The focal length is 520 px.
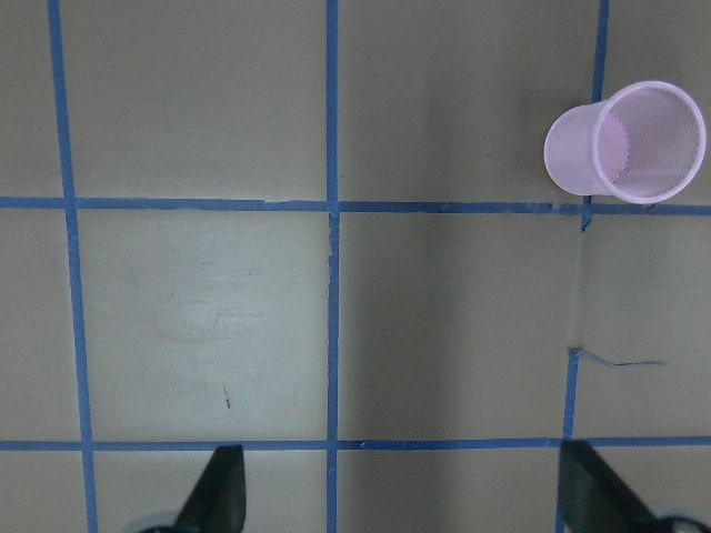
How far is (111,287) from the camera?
486mm

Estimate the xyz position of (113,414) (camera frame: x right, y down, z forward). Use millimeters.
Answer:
(-240, 143, 505)

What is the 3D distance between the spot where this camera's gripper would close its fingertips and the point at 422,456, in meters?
0.394

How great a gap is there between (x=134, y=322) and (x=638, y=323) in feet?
1.620

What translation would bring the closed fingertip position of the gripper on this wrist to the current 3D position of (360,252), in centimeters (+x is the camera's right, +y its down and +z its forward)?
(-1.1, -7.3, 33.1)

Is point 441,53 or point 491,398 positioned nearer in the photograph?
point 441,53

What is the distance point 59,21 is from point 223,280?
267 millimetres

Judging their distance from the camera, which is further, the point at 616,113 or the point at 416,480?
the point at 416,480

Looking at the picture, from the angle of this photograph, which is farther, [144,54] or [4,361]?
[4,361]

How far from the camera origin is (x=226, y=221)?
1.579 feet

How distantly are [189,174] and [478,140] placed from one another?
269 millimetres

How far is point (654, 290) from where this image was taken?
0.510 meters

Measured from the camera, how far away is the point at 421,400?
517mm

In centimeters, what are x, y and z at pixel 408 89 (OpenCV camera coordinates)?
(4.5, -16.4, 47.0)

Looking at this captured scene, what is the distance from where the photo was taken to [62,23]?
44.8 cm

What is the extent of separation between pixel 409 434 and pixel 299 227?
0.237 m

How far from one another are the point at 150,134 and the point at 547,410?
0.468 meters

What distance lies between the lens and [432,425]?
52.2 centimetres

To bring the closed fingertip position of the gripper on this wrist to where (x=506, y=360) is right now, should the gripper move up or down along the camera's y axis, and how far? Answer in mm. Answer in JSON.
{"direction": "down", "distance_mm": 34}

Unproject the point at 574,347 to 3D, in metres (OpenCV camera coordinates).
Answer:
(0.217, 0.079, 0.516)

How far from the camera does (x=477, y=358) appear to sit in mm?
513

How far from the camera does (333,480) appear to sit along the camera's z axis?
1.725ft

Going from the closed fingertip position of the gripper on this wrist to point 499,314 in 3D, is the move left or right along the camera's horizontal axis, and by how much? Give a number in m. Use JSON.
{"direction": "right", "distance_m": 0.126}

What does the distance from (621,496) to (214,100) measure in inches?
17.56

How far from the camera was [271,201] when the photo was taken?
0.480 m
